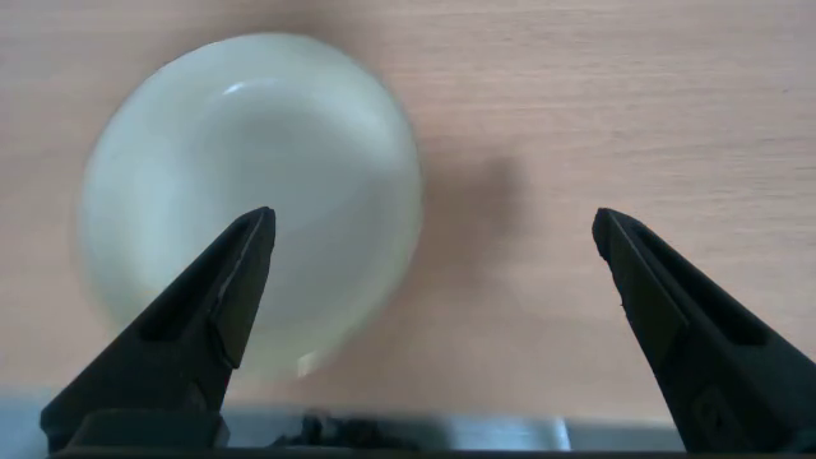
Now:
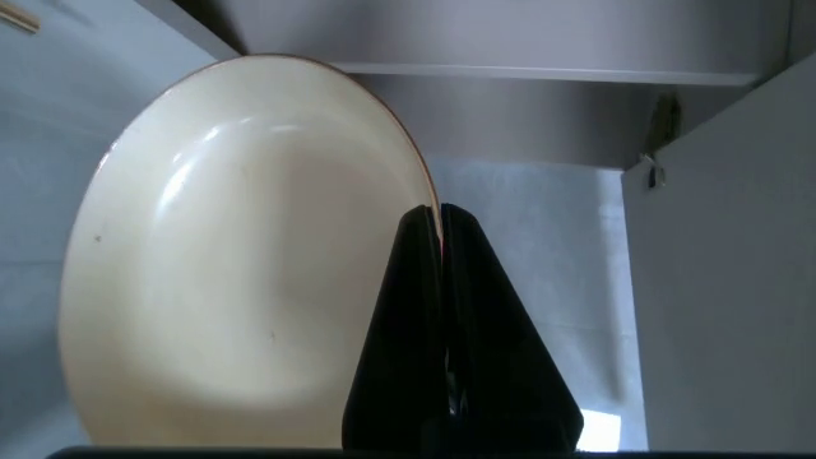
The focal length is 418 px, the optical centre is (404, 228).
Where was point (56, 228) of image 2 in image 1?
hidden
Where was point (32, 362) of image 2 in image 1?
out of view
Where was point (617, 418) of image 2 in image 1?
out of view
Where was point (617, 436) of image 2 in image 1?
out of view
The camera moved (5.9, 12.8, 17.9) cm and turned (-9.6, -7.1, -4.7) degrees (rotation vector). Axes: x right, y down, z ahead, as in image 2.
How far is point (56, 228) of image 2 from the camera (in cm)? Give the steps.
Match in image 1: hidden, so can't triangulate
Estimated depth ≈ 66.4 cm
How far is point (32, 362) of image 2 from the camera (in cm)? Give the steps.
Match in image 1: out of view, so can't triangulate
Estimated depth ≈ 67.7 cm
